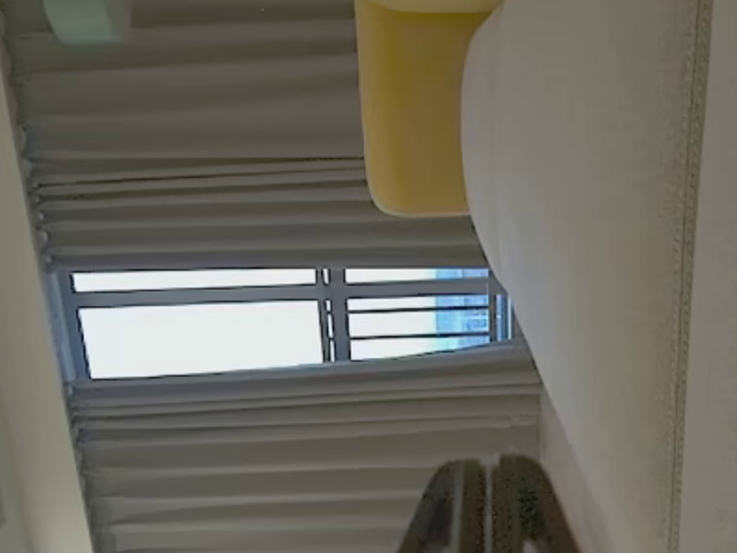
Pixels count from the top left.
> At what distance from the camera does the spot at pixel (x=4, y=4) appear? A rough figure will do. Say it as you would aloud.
Three hundred seventy-two centimetres.
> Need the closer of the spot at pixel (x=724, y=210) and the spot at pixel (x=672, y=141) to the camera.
The spot at pixel (x=724, y=210).
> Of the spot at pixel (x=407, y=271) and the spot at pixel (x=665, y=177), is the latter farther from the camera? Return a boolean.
False
